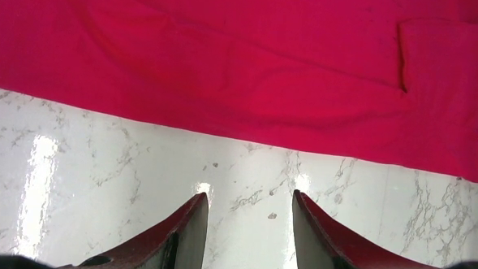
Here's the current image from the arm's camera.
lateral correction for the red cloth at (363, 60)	right
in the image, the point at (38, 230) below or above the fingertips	below
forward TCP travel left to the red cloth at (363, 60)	267 mm
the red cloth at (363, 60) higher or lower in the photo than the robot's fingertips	higher
